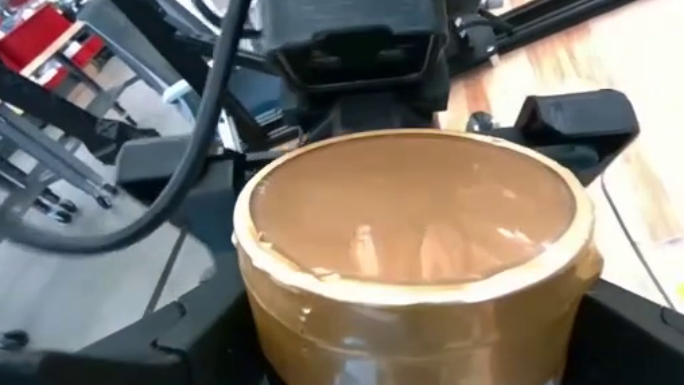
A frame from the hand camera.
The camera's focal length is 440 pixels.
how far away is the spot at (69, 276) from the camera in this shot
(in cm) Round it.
around 284 cm

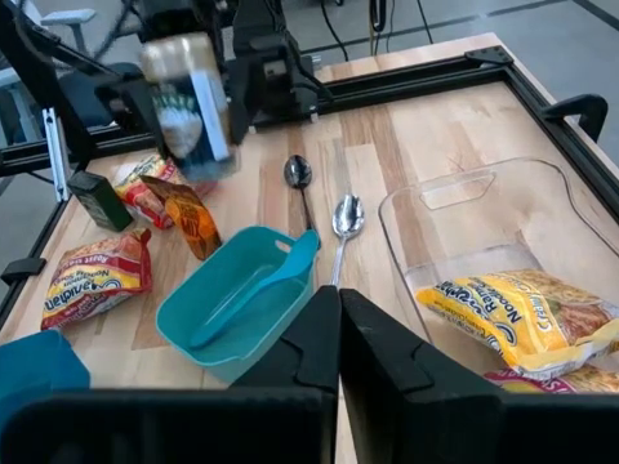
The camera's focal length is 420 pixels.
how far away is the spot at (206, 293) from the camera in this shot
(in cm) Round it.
around 45 cm

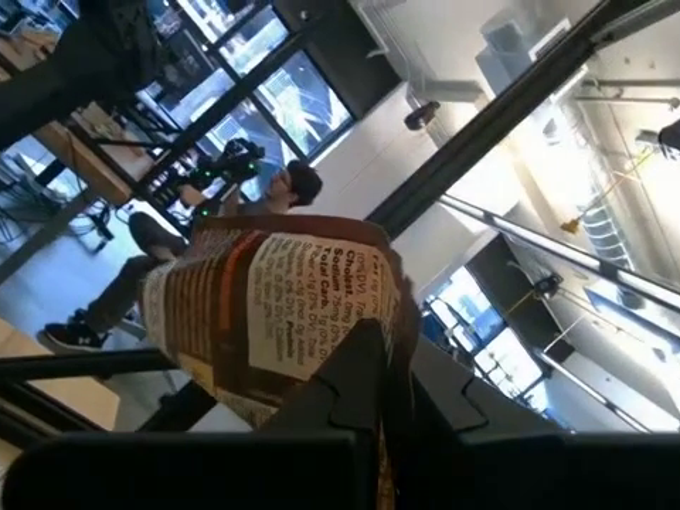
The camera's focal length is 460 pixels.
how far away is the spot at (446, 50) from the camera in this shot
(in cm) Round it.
around 390 cm

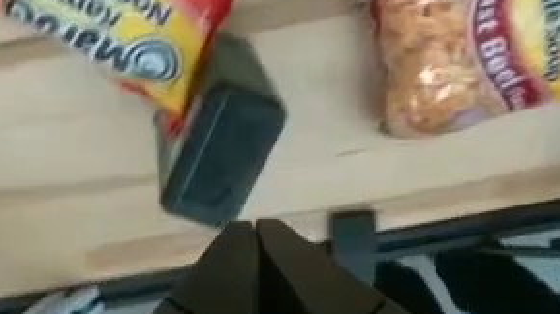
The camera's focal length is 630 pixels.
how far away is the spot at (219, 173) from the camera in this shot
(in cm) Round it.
around 23 cm

